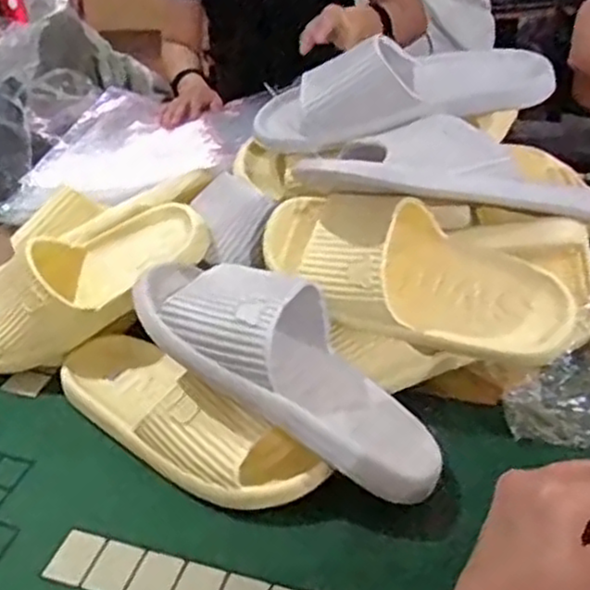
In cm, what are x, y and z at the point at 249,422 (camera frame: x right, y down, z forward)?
(-3.3, 9.3, 53.7)

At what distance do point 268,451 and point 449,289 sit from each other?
0.619 ft

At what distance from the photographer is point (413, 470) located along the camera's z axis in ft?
1.66

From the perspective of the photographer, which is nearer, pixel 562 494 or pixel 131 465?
pixel 562 494

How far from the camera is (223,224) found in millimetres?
666

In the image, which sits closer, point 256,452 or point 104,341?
point 256,452

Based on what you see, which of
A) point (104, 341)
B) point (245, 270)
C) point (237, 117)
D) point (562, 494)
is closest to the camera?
point (562, 494)

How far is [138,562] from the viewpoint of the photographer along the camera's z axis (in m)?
0.51

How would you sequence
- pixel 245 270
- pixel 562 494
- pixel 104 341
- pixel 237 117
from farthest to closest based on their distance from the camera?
pixel 237 117
pixel 104 341
pixel 245 270
pixel 562 494

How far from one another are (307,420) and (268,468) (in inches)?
1.95

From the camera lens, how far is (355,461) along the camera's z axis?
50.1 centimetres

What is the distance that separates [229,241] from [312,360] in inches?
5.85

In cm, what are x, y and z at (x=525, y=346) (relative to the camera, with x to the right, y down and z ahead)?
(17.5, 3.9, 56.2)

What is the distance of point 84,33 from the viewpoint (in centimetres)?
159.8

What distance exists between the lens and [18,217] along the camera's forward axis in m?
0.90

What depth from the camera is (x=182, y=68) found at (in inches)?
55.16

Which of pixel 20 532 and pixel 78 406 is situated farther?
pixel 78 406

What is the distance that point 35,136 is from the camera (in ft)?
3.33

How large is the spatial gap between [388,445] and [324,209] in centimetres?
21.8

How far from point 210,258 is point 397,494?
0.893 ft

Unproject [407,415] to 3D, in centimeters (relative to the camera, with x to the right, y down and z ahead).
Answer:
(8.4, 9.1, 55.8)

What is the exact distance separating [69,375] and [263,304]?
0.20m

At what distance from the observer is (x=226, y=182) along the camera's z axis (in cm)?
67.8
